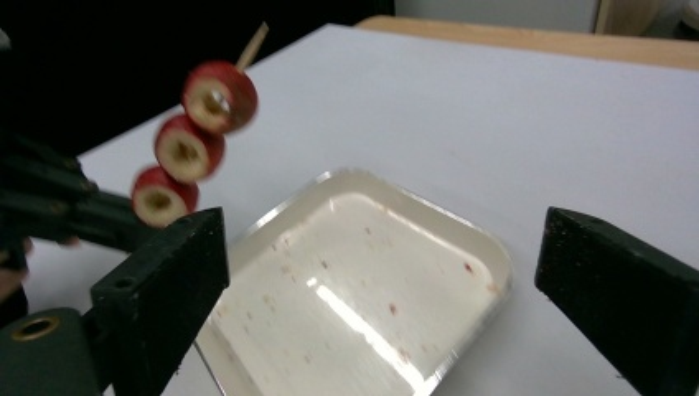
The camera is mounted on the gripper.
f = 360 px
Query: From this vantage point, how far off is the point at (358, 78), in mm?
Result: It's about 424 millimeters away.
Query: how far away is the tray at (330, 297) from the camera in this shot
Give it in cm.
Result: It's roughly 21 centimeters from the lens.
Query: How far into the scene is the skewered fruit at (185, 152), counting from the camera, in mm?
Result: About 160 millimeters from the camera.
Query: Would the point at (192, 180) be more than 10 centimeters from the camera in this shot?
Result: Yes
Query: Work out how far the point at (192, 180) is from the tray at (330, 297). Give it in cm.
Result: I'd say 10 centimeters.
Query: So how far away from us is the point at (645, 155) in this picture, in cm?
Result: The depth is 23 centimeters.
